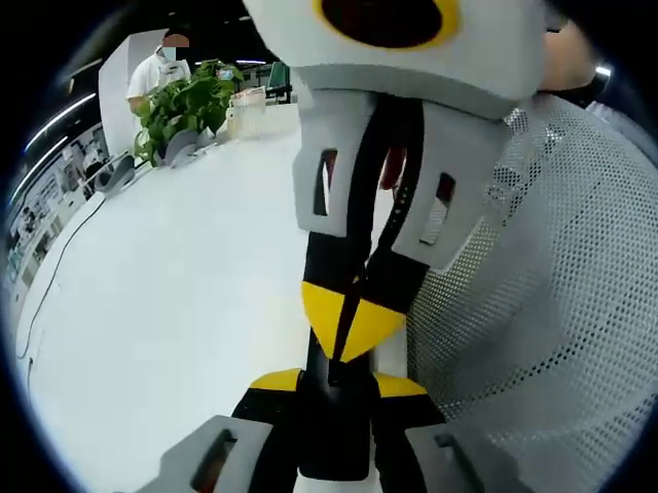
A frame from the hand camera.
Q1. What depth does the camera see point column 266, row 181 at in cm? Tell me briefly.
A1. I'd estimate 29.7 centimeters.

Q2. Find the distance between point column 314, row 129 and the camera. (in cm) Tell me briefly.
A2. About 7.5 centimeters from the camera.

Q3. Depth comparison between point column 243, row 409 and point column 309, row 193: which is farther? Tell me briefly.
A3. Point column 309, row 193 is further.

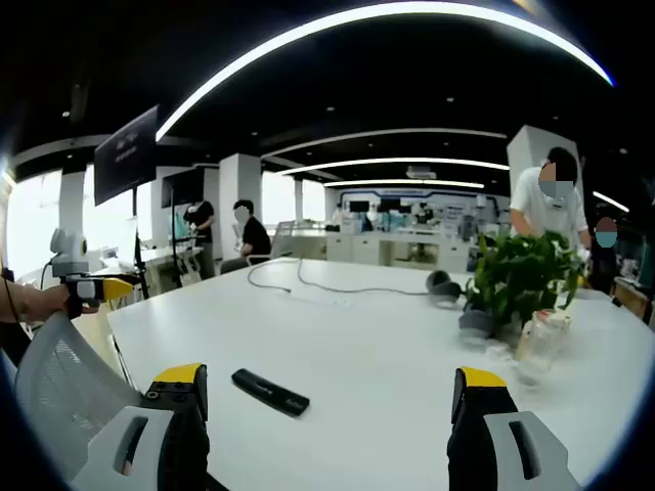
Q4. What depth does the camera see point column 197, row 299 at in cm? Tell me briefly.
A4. I'd estimate 70.3 centimeters.

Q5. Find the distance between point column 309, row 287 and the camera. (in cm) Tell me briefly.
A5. About 84.9 centimeters from the camera.

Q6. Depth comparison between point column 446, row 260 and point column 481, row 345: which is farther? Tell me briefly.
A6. Point column 446, row 260 is further.

